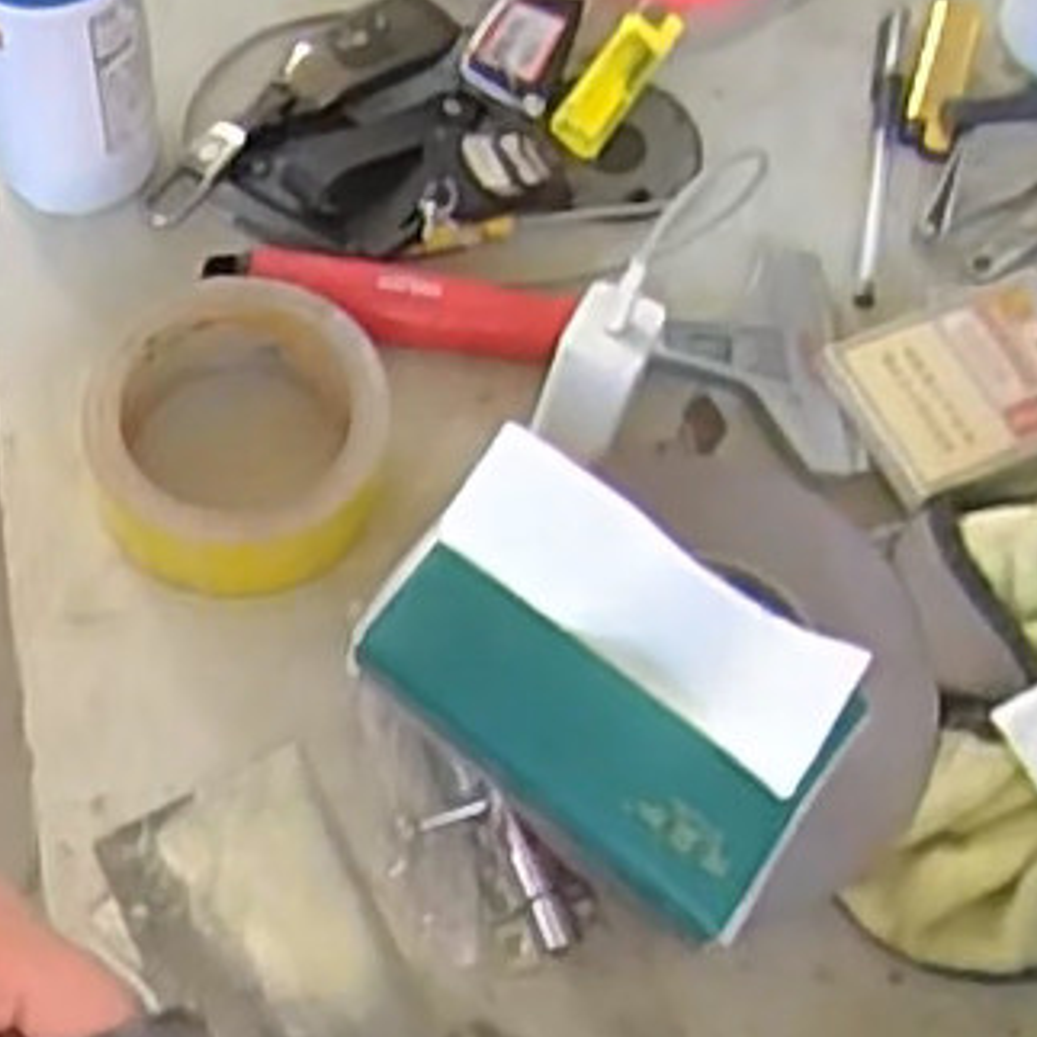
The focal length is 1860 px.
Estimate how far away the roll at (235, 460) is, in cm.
65.2
